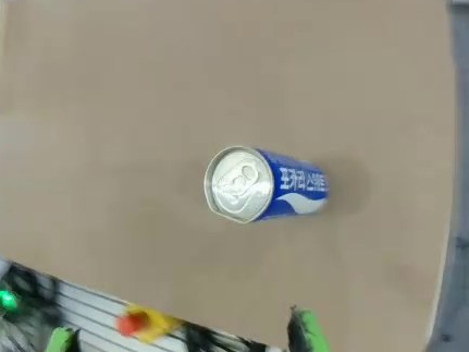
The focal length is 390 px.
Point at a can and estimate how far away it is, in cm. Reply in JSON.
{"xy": [251, 184], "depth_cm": 26.3}
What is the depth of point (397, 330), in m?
0.34
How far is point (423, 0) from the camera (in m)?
0.29
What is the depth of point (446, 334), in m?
1.10
